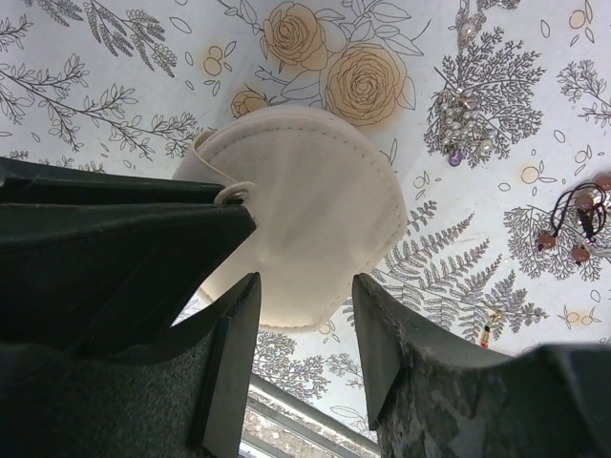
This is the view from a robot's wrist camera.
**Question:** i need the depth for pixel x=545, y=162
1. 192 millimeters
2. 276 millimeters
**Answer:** 1

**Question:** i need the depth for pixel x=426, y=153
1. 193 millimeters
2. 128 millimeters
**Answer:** 1

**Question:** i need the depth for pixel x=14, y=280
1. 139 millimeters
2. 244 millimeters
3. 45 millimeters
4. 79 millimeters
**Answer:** 4

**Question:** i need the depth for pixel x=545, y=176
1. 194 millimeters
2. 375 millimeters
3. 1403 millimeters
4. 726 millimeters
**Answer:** 1

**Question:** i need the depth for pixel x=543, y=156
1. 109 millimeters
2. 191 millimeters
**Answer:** 2

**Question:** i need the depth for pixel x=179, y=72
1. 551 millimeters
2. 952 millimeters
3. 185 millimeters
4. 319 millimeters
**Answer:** 3

